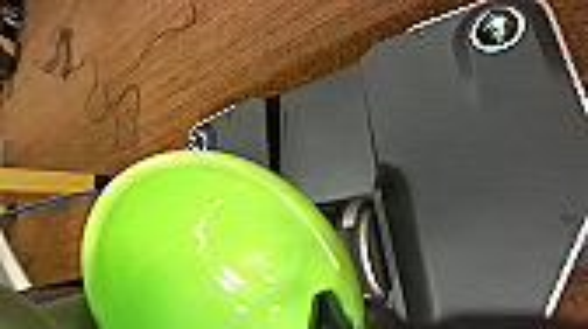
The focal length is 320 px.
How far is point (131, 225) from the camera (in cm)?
14.4
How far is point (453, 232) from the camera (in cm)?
38.0
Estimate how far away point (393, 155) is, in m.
0.431
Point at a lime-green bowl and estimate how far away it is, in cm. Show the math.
Pixel: (218, 246)
Opposite edges: (85, 239), (337, 239)
Size in pixels = 337 - 85 = 252 px
Physical size ≈ 11.1 cm
Distance = focal length * physical size / size in pixels = 320 * 11.1 / 252 = 14.1 cm
